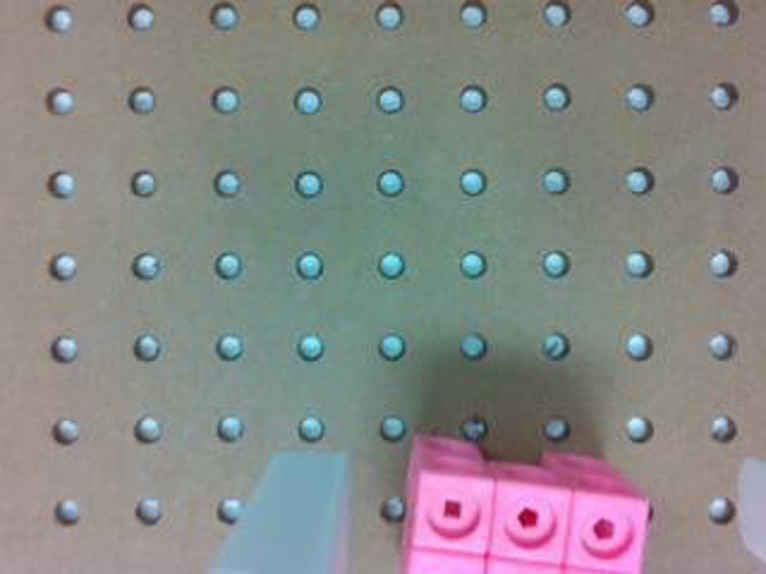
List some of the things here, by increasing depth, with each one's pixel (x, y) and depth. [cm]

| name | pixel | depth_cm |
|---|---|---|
| pink plastic block | [532, 503] | 18.9 |
| pink plastic block | [453, 496] | 18.9 |
| pink plastic block | [609, 517] | 18.9 |

